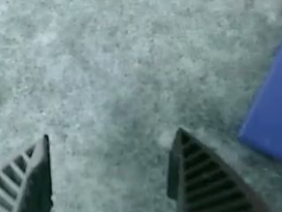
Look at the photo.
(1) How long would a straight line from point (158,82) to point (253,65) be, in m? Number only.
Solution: 0.030
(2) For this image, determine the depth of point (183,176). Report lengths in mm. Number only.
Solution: 111
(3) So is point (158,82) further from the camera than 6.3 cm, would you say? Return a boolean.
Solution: true
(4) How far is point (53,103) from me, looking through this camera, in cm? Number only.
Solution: 15.6
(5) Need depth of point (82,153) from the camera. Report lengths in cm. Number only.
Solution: 15.5
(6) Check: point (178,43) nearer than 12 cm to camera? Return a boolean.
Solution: false
